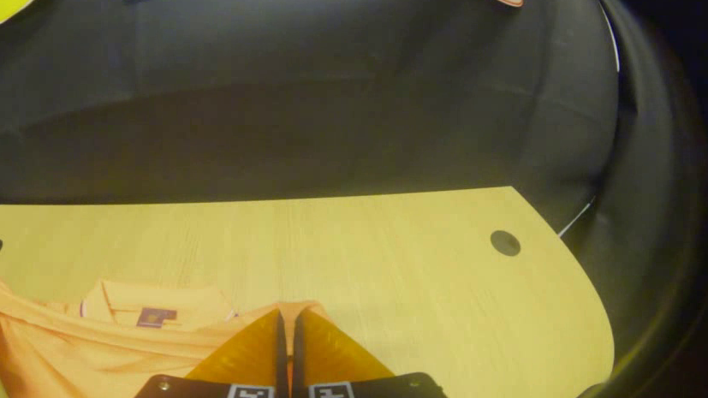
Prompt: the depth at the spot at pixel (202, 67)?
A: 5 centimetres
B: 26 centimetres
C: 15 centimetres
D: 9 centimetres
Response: B

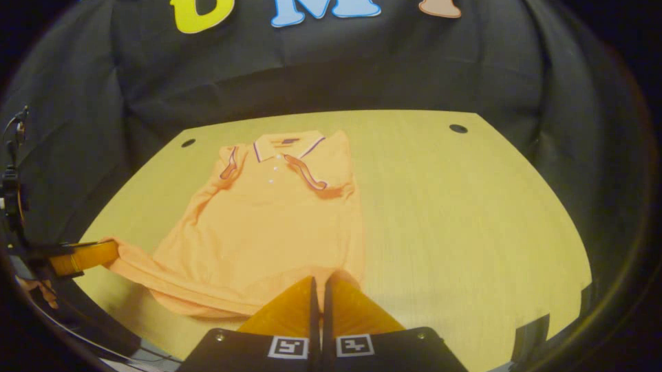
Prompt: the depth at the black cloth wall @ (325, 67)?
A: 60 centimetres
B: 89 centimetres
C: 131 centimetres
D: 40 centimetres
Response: A

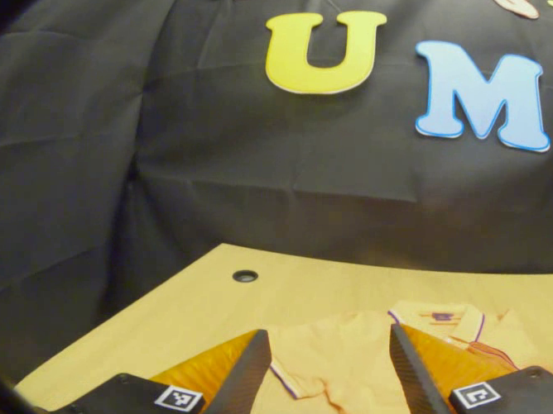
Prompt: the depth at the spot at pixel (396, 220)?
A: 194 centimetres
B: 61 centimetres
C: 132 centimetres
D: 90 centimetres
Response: B

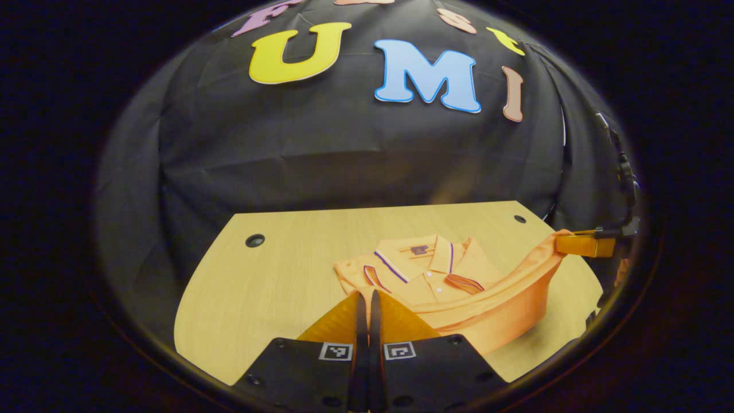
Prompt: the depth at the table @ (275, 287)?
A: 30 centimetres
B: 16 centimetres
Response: A

